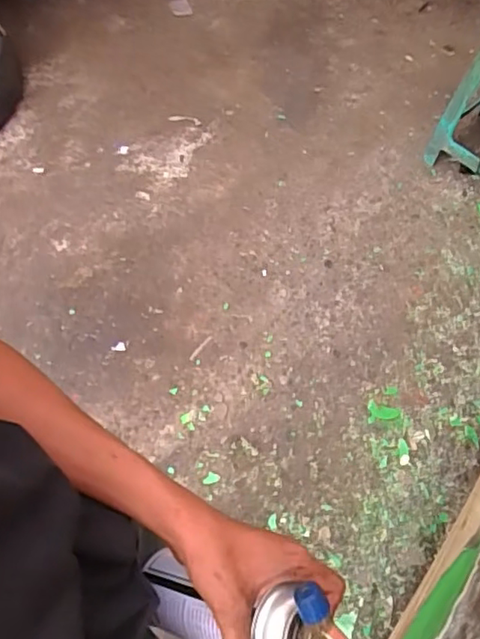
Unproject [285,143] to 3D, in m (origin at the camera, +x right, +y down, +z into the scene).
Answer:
(0.148, -0.553, 1.756)

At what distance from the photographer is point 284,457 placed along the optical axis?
1.333 meters

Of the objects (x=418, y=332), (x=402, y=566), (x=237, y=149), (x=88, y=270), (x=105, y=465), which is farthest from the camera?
(x=237, y=149)

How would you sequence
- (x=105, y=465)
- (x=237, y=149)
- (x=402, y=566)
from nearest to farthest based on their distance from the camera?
(x=105, y=465)
(x=402, y=566)
(x=237, y=149)

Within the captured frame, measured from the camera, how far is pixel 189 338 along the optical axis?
1.492 meters

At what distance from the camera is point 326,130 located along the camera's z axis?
1.772 metres

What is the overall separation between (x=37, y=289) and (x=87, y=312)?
0.155 meters

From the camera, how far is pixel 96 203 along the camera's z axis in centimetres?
170.8

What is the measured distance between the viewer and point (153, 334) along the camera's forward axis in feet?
4.958

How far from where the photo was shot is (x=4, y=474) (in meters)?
0.326

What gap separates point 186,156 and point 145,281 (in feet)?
1.448

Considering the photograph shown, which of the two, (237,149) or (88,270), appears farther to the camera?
(237,149)

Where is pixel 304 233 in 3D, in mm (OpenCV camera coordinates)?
(189, -248, 1604)

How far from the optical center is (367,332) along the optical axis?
1444 millimetres

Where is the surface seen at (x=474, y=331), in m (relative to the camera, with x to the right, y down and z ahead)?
(0.613, 0.030, 1.407)

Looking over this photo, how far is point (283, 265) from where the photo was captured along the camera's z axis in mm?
1573

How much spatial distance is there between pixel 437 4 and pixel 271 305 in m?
1.405

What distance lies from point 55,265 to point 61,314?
149 millimetres

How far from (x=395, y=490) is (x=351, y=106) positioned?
1.224 metres

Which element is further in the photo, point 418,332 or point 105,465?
point 418,332

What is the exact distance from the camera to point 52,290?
1583mm

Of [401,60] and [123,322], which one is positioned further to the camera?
[401,60]

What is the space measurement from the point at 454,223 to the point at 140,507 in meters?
1.394
